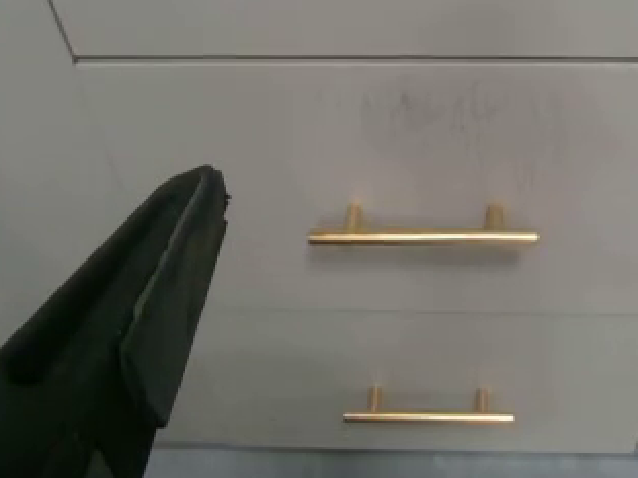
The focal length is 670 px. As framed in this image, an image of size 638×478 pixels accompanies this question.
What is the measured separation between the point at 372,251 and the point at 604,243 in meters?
0.171

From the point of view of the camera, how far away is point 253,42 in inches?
15.09

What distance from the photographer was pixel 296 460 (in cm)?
81.9

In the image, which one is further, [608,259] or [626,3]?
[608,259]

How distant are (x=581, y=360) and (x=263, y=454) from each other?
41.7 centimetres

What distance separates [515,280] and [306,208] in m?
0.172

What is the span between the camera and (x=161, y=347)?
0.101 metres

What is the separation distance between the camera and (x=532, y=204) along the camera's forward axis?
447 millimetres

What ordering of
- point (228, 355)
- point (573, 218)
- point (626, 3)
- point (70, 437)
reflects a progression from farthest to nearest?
1. point (228, 355)
2. point (573, 218)
3. point (626, 3)
4. point (70, 437)

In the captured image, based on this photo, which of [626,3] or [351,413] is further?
[351,413]

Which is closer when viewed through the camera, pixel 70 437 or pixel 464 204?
pixel 70 437

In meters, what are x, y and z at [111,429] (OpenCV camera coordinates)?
(-0.025, 0.023, 0.090)

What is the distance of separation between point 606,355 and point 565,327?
0.063m

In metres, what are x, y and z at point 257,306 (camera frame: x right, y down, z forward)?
(-0.047, 0.054, 0.568)

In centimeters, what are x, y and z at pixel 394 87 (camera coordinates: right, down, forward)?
(4.5, -9.0, 39.3)

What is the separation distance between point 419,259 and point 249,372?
0.226 meters

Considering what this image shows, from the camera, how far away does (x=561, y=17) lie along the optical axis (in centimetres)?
34.7

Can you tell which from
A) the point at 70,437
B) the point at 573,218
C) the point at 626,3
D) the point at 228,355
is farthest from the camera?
the point at 228,355

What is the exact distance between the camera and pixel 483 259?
495 mm

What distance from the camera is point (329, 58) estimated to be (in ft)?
1.273

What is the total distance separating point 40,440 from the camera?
0.257ft

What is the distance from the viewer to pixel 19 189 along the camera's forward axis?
19.55 inches

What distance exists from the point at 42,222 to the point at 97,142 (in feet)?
0.330
